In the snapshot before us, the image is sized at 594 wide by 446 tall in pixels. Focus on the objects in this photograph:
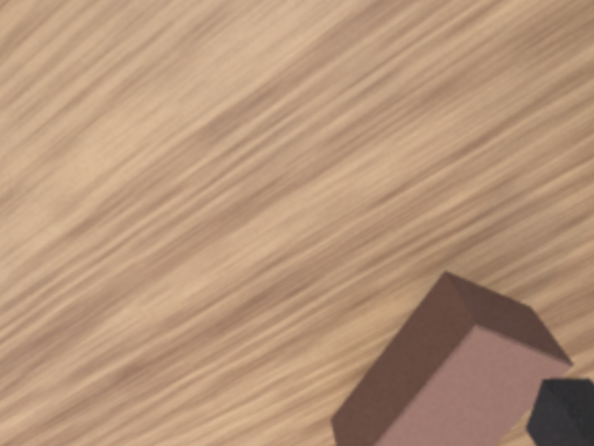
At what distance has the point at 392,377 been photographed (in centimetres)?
23.8

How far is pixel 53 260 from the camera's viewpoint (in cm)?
21.9

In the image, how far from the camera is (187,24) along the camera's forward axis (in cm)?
18.6

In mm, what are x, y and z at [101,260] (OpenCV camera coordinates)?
(-72, 14, 221)

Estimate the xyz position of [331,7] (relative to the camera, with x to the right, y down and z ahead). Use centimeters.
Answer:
(0.9, -6.3, 19.0)

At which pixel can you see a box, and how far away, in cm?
(444,392), 22.0 cm

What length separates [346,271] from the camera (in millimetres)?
233

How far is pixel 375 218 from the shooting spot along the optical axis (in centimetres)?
22.4

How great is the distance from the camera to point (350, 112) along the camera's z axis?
20.5cm

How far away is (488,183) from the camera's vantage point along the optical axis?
0.730 feet

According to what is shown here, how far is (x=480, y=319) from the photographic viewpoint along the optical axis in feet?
0.70
